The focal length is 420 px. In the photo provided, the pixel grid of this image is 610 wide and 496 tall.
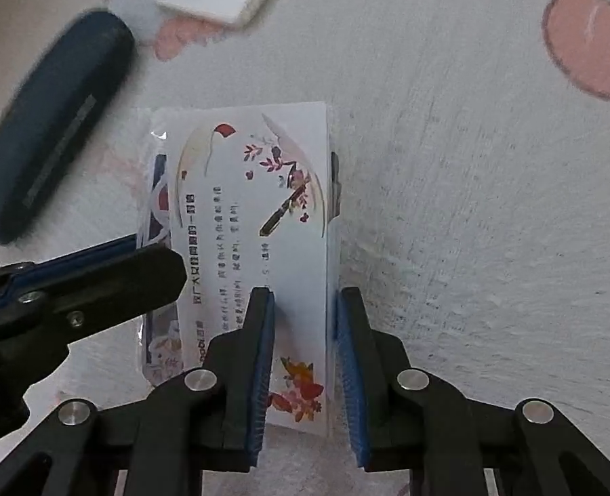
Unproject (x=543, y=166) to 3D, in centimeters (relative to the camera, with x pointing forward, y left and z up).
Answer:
(12.4, -8.2, 2.5)

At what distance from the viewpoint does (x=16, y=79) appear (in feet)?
0.82

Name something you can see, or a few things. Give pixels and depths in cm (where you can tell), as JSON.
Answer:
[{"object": "white printed packet", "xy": [251, 194], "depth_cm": 11.7}, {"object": "dark blue glasses case", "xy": [55, 127]}]

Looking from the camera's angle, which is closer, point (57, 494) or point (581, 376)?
point (57, 494)

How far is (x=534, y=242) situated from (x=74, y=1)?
1.067 ft

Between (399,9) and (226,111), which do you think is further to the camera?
(399,9)

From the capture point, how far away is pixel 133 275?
0.363ft

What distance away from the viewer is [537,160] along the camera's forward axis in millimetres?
125

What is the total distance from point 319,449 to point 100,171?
0.551 ft

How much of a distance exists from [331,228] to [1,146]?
198mm

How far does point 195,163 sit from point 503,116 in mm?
106

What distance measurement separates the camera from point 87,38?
182 millimetres

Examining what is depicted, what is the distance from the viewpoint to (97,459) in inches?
2.51

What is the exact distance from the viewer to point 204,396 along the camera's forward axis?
7.5 cm

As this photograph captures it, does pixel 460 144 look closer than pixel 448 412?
No

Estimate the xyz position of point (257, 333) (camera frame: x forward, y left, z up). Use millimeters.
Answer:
(96, 11, -20)

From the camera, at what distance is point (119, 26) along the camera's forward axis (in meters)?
0.18

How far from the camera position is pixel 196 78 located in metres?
0.18
